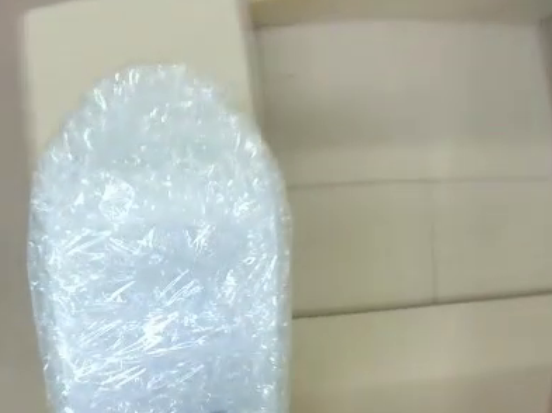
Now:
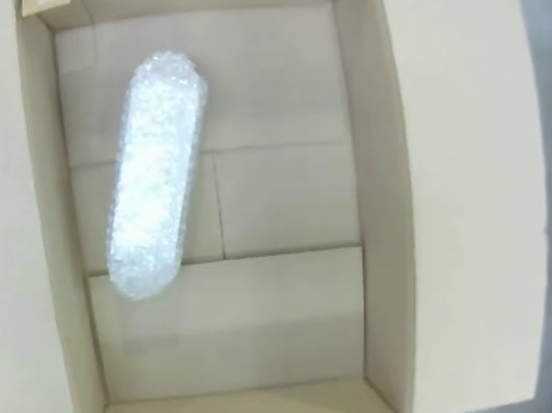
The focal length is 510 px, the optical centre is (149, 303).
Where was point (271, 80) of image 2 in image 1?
[485, 105]
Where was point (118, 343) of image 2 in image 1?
[310, 395]
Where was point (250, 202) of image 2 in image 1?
[464, 241]
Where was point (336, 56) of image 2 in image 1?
[543, 84]
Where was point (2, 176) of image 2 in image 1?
hidden
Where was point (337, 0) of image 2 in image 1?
[551, 22]
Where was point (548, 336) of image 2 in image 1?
out of view
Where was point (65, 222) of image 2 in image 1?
hidden
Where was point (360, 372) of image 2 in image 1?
out of view
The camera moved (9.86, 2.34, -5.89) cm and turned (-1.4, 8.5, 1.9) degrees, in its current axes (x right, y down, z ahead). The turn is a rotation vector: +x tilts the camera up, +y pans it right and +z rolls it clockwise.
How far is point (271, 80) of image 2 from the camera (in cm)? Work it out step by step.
Same point in image 1: (485, 105)
Lens distortion: too large to triangulate
Depth by eye ≈ 39.6 cm
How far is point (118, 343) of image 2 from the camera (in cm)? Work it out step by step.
Same point in image 1: (310, 395)
Lens distortion: too large to triangulate
Depth by eye ≈ 45.9 cm
